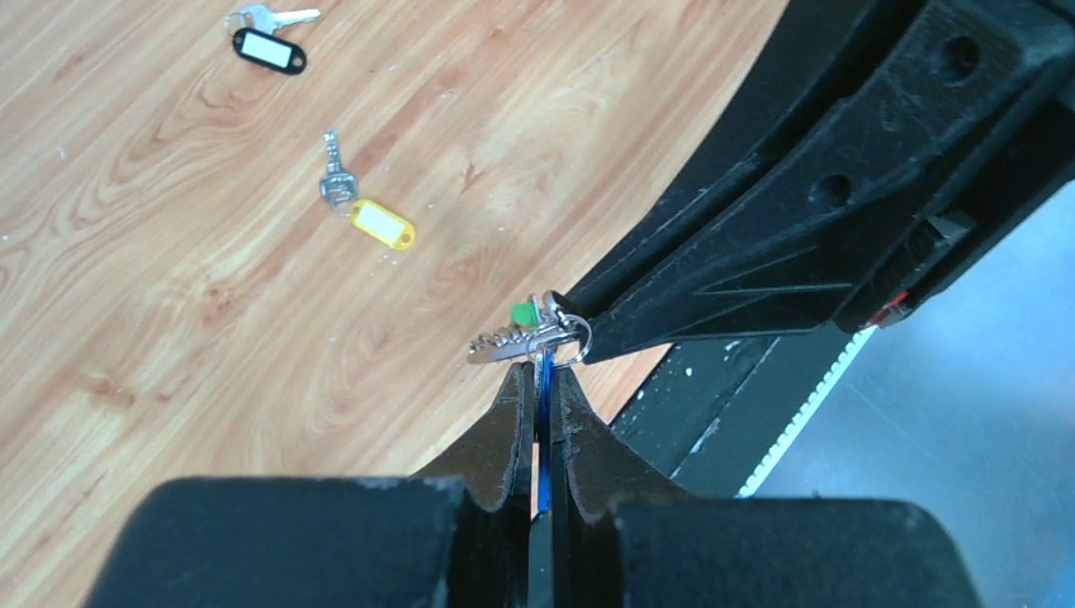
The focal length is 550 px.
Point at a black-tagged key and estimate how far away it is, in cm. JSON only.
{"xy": [263, 50], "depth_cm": 37.4}
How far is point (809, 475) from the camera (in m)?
0.455
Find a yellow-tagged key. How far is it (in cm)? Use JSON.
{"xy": [374, 221], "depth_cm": 38.8}
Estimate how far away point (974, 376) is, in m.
0.489
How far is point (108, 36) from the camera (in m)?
0.361
